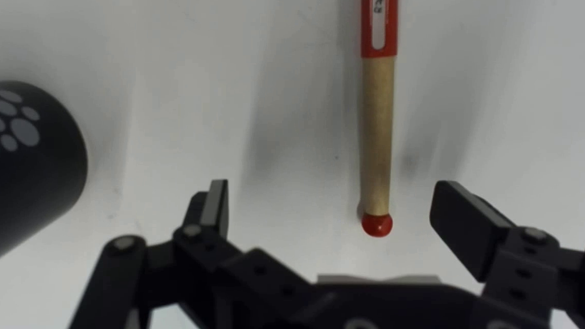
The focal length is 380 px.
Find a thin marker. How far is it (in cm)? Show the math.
Position in the image: (378, 100)
Edges: (361, 100), (393, 101)
Size in pixels = √((393 − 361)² + (101 − 100)²) = 32 px
Actual size ≈ 1.4 cm
Depth = focal length × actual size / size in pixels = 380 × 1.4 / 32 = 16.6 cm
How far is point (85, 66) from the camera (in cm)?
19.4
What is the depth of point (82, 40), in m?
0.19
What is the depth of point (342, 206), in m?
0.19
